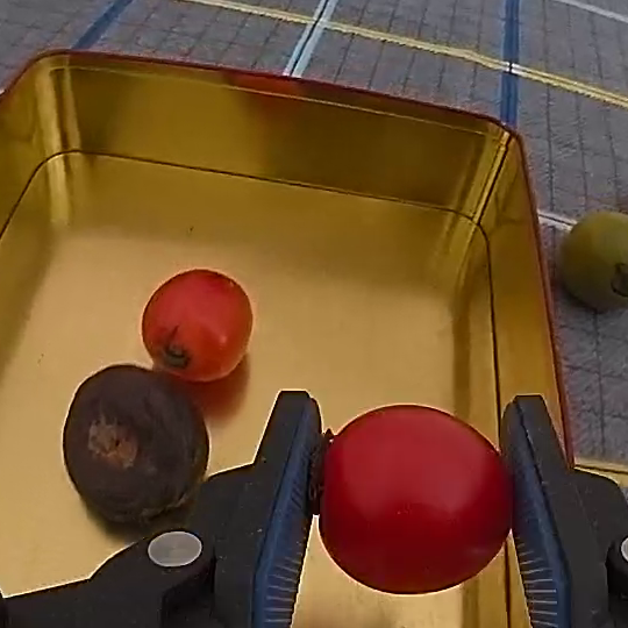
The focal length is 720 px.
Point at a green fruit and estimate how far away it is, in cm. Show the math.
Location: (607, 255)
Edge pixels: (608, 211), (608, 309)
Size in the image = 309 - 211 = 98 px
Real size ≈ 3.5 cm
Depth = focal length × real size / size in the image = 720 × 3.5 / 98 = 25.7 cm
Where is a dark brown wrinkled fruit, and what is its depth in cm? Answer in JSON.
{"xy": [135, 439], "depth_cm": 16.3}
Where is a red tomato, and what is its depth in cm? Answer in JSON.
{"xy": [413, 486], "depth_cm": 9.4}
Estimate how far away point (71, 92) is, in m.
0.233
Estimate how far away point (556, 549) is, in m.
0.077
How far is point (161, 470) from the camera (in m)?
0.162
